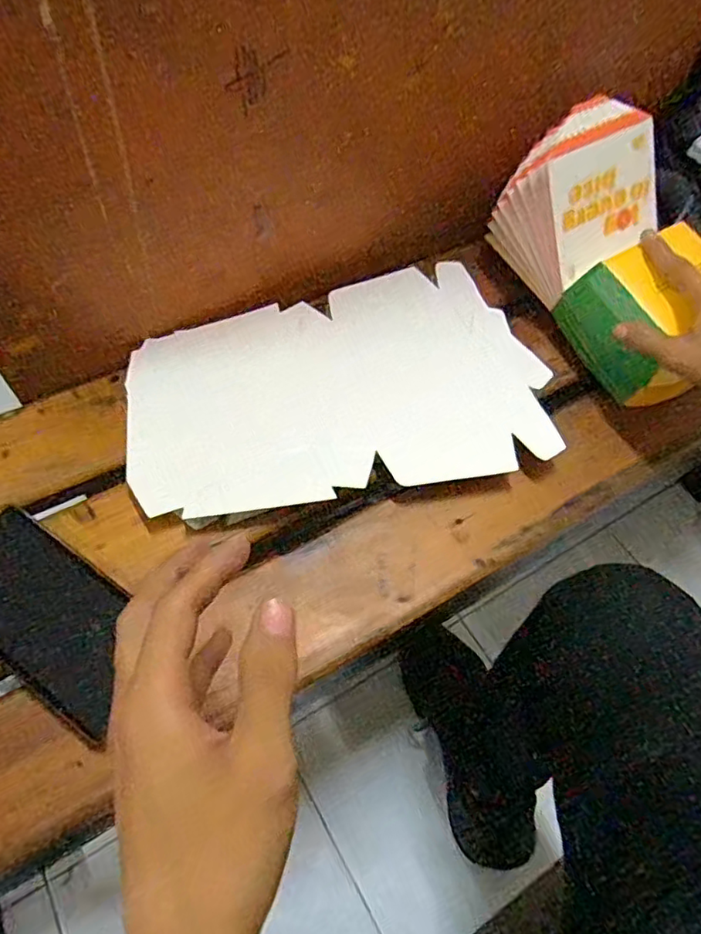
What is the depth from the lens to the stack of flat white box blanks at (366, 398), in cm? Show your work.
Edge pixels: (128, 437), (553, 371)
Physical size across the view ≈ 34.7 cm
Size in pixels = sqrt((553 - 128)^2 + (437 - 371)^2) = 430 px
Focal length ≈ 580 px
Depth = focal length * physical size / size in pixels = 580 * 34.7 / 430 = 46.8 cm
